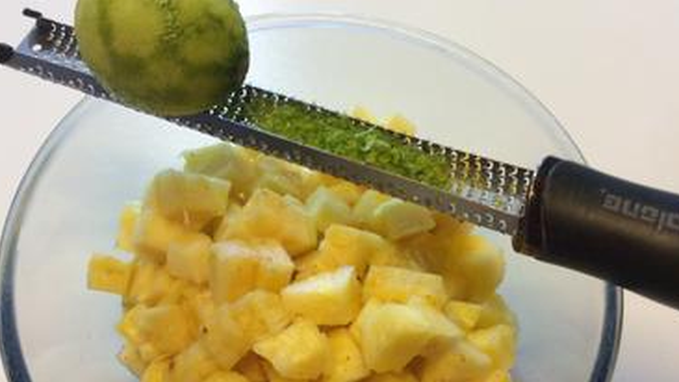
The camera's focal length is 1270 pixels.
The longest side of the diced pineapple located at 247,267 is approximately 3 cm.
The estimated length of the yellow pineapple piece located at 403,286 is 3 cm.
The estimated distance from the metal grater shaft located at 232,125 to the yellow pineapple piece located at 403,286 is 9 cm.
